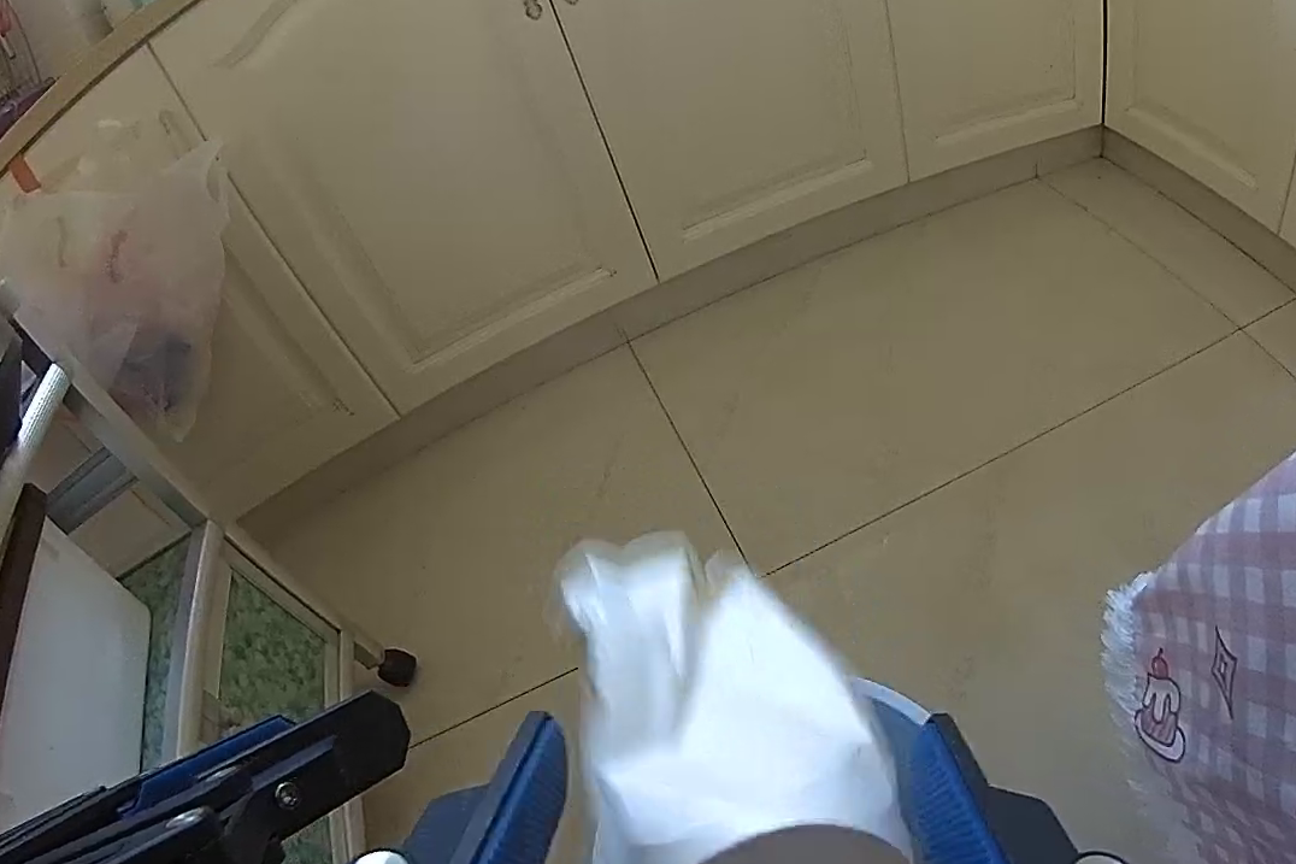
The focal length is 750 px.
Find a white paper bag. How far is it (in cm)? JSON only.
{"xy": [740, 776], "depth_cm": 10.4}
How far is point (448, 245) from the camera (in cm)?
86.0
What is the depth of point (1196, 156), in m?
0.911
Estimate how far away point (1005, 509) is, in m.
0.805
